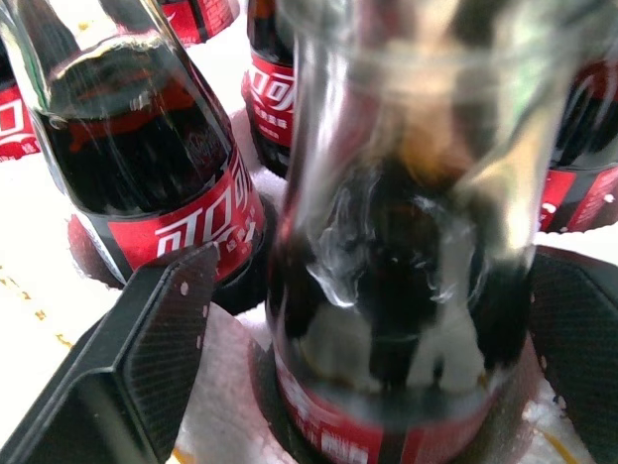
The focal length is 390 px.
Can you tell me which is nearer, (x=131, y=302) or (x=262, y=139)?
(x=131, y=302)

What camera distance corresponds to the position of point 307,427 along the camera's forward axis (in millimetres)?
79

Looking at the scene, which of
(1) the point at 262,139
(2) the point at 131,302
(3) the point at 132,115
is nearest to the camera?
(2) the point at 131,302

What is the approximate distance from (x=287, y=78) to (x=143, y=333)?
0.361ft

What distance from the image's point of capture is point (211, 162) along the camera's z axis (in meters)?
0.106

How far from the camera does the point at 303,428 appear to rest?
80 millimetres

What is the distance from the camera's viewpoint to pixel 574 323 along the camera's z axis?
0.073m

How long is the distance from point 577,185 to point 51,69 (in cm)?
13.7

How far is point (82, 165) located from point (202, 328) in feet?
0.160

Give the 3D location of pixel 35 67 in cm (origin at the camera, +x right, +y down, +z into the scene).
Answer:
(-5.8, -3.5, 8.1)

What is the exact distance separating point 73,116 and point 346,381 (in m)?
0.082

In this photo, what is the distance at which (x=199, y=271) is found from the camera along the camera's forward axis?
87mm

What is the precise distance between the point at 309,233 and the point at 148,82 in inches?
2.17

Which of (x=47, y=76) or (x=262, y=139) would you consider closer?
(x=47, y=76)

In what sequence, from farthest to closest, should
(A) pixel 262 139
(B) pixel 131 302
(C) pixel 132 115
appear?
(A) pixel 262 139 > (C) pixel 132 115 > (B) pixel 131 302

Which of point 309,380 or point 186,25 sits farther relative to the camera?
point 186,25

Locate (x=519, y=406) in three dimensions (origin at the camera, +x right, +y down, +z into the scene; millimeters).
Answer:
(44, 36, 81)

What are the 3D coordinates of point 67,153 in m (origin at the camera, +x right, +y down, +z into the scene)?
(-0.057, -0.019, 0.091)

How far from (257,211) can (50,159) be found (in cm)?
6.0

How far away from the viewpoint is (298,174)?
69 mm

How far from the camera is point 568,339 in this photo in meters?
0.074

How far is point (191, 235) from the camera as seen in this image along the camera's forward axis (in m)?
0.108

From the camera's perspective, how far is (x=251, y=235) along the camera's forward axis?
12.8cm
